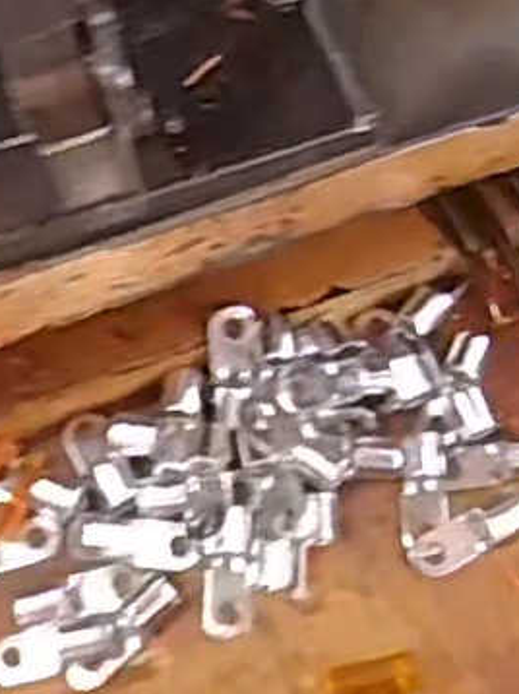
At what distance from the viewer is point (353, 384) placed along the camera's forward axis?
294 millimetres

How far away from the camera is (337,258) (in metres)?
0.311

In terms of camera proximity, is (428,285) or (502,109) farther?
(428,285)

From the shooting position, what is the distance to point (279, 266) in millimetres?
310

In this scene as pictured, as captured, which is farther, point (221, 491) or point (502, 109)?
point (221, 491)

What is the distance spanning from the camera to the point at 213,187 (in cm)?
23.5

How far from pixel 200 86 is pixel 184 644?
0.140m

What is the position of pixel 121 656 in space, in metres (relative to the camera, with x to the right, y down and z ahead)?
(-0.035, 0.078, 0.285)

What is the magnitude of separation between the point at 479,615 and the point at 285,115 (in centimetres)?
13.9

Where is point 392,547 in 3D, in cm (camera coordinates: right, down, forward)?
(3.5, 5.3, 29.4)

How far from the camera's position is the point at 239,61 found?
24.0 centimetres

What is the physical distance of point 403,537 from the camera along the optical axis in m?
0.294

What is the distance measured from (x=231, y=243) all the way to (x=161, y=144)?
3.1 cm

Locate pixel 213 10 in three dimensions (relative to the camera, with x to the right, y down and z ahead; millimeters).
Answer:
(-10, -73, 245)

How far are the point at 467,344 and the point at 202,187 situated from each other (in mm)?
105

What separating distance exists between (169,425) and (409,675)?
0.091 metres

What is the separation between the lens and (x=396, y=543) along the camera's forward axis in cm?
29.4

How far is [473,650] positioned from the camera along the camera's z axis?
0.284 m

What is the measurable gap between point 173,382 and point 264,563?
0.055 metres

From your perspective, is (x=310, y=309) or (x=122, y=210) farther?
(x=310, y=309)

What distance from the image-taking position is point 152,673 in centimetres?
28.6
